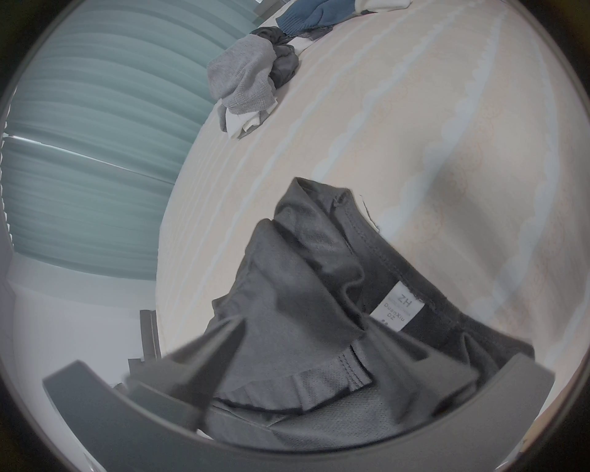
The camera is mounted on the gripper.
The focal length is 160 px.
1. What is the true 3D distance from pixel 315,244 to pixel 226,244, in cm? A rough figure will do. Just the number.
15
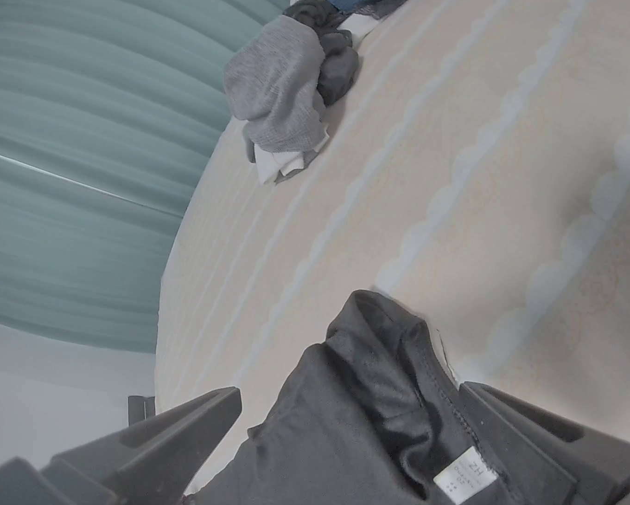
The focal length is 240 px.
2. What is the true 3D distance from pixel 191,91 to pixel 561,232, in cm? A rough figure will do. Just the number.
156
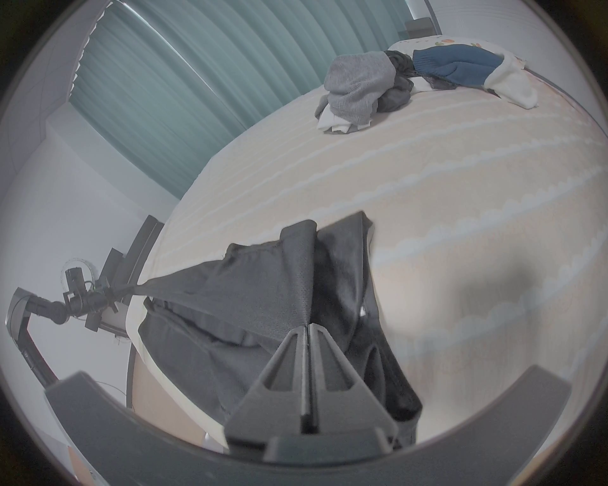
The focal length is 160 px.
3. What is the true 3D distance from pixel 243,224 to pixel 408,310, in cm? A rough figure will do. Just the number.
27
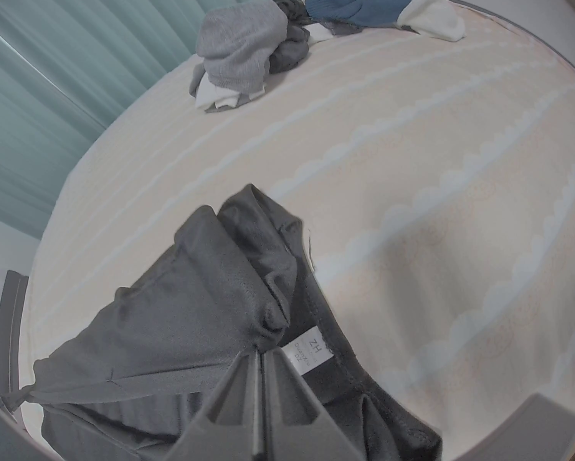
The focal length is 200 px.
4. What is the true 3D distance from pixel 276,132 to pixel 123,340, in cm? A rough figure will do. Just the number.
26
